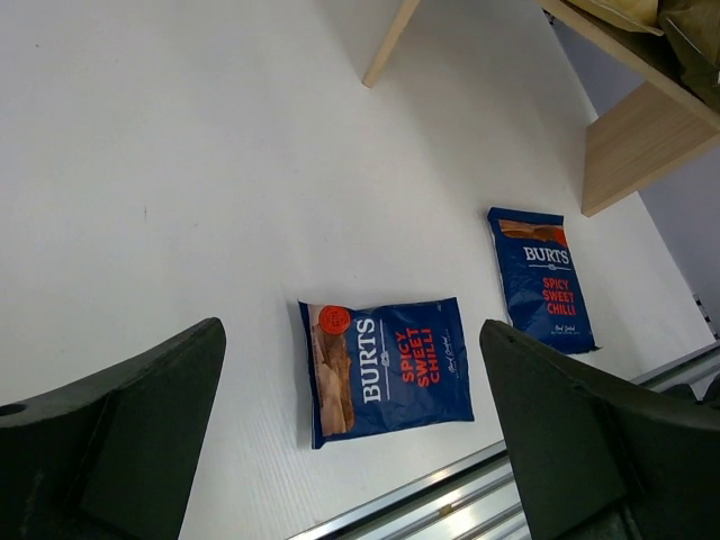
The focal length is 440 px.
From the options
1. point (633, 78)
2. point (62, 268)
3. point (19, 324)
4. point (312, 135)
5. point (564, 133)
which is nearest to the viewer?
point (19, 324)

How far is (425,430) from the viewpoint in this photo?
1.464 ft

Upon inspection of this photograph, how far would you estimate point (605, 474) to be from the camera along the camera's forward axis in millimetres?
77

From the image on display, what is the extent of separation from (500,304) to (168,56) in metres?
0.48

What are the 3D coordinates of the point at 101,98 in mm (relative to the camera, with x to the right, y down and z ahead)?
(-264, -179, 441)

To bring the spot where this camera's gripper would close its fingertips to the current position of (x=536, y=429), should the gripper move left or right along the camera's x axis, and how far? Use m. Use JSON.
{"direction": "right", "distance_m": 0.044}

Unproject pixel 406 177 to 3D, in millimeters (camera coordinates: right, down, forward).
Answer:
(57, -123, 558)

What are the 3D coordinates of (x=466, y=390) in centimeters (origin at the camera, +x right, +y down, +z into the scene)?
(11.2, 12.5, 46.7)

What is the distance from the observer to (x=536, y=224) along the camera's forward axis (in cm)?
59.0

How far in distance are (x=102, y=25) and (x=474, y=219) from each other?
485 mm

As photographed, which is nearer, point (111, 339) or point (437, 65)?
point (111, 339)

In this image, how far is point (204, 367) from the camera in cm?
12.8

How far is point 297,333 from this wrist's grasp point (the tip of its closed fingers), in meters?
0.29

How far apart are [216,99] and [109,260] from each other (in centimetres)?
22.0

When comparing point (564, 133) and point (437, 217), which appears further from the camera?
point (564, 133)

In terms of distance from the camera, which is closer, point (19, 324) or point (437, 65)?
point (19, 324)

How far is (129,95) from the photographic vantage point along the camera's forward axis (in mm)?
454

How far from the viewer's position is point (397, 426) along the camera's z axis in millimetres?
418

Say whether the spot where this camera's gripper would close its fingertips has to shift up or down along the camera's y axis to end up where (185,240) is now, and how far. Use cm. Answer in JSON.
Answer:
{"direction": "up", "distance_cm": 5.2}

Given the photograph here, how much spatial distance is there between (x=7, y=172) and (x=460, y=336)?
464mm

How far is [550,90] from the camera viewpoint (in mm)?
757

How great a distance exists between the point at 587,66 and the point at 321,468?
83.8cm

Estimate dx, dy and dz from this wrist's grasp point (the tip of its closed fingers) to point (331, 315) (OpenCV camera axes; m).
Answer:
(-0.027, 0.021, 0.273)

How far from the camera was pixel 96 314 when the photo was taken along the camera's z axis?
1.213 ft

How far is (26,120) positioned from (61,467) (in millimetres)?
464

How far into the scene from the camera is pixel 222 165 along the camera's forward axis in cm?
46.5

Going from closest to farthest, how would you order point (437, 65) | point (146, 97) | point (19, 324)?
point (19, 324)
point (146, 97)
point (437, 65)
